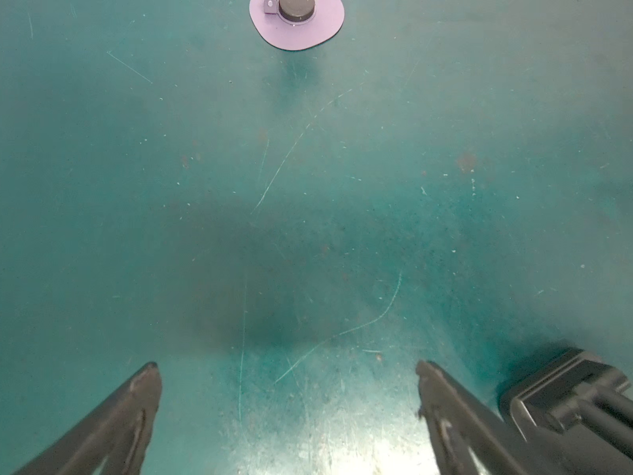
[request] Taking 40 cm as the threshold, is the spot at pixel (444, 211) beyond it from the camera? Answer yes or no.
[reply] no
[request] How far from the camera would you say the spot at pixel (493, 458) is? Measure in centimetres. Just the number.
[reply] 7
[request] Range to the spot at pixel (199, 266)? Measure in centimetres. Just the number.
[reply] 18
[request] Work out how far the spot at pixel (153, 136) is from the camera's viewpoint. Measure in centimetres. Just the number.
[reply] 20
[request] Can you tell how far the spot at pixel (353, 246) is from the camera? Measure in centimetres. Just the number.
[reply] 19
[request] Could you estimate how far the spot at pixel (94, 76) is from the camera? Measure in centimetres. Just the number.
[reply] 21
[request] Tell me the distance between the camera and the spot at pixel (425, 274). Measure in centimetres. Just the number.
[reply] 20
